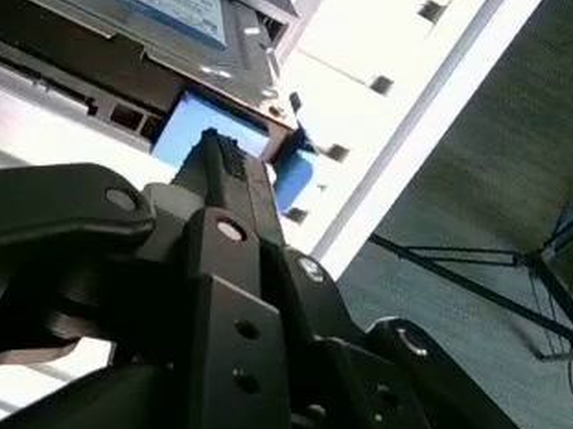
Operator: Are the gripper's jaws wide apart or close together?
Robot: Close together
Operator: I'd like to know which is nearer the camera: pixel (x=570, y=216) or the silver disk seen at (x=109, y=4). Format: JSON
Robot: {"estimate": "silver disk seen at (x=109, y=4)"}
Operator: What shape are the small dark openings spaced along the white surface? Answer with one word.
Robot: Square
Operator: Please estimate how far pixel (x=570, y=216) lies from the silver disk seen at (x=109, y=4). I need it in inches. Format: JSON
Robot: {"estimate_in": 52.5}
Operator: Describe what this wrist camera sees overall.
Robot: A black gripper reaches up from the lower part of the view toward some blue pieces beside a metal device. The device rests on a white surface with small openings in it. Beyond the white edge there is a dark grey floor with the thin black legs of a stand.
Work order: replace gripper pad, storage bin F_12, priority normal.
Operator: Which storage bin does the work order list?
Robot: The work order lists storage bin F_12.
